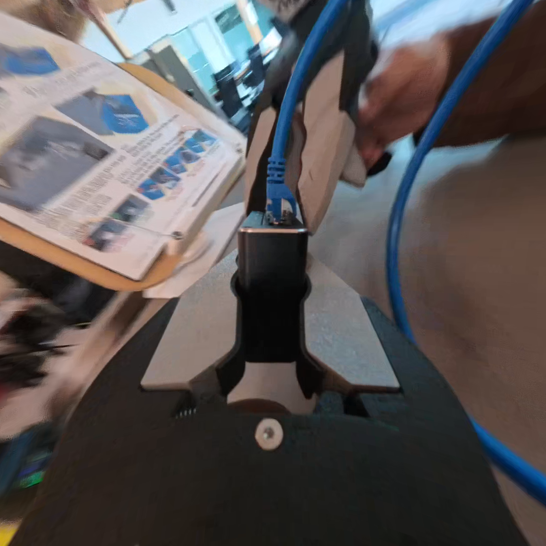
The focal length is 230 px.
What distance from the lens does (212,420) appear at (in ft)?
0.171

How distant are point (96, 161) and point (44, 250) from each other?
0.399ft

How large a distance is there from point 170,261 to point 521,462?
0.969 feet

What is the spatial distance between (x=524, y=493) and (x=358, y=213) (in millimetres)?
235

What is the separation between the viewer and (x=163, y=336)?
7.7 centimetres

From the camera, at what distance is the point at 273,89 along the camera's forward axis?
0.562 ft

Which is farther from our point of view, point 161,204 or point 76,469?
point 161,204

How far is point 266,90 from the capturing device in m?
0.179

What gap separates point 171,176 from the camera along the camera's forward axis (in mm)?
308

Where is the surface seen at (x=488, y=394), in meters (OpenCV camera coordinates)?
(0.114, 0.064, 0.124)

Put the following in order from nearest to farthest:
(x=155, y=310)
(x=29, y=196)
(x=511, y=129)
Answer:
(x=511, y=129) → (x=29, y=196) → (x=155, y=310)

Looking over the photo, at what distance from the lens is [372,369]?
0.067 meters

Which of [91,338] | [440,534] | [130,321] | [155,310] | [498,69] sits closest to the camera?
[440,534]

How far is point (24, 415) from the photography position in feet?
1.335

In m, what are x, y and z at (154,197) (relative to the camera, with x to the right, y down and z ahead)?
(-0.146, -0.093, 0.285)

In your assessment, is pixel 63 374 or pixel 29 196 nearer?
pixel 29 196

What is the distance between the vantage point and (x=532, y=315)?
0.441 ft

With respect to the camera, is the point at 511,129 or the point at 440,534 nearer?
the point at 440,534

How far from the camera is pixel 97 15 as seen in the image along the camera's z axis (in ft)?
13.549

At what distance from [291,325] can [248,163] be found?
5.27 inches

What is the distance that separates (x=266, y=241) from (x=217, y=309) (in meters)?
0.032

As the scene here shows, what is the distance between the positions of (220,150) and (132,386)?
382 millimetres

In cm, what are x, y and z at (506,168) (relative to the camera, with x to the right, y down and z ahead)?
(20.5, -9.2, 20.4)
